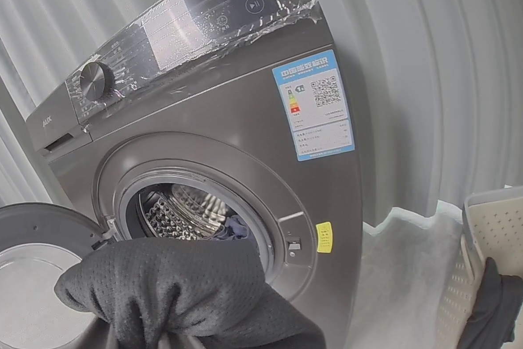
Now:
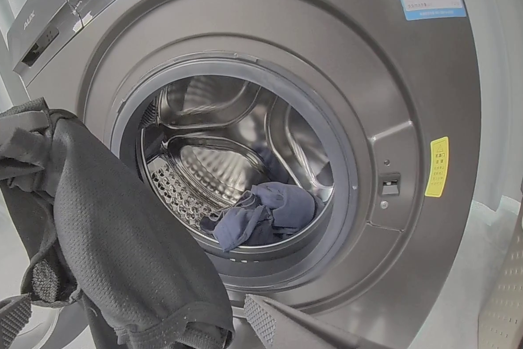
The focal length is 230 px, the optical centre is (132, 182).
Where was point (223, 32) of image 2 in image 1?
[184, 159]
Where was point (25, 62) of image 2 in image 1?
[46, 148]
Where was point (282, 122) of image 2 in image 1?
hidden
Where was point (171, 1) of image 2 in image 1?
[150, 137]
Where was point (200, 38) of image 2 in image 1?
[170, 160]
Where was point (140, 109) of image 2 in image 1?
[137, 192]
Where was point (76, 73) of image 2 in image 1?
[90, 166]
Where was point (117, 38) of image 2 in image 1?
[117, 151]
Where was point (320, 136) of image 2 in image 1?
[244, 219]
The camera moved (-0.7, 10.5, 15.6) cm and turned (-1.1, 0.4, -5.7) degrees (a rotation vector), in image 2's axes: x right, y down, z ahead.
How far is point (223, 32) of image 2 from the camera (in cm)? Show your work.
Same point in image 1: (184, 159)
Lens distortion: too large to triangulate
Estimated depth ≈ 18.1 cm
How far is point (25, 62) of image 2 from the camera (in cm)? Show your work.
Same point in image 1: (46, 148)
Lens distortion: too large to triangulate
Estimated depth ≈ 35.7 cm
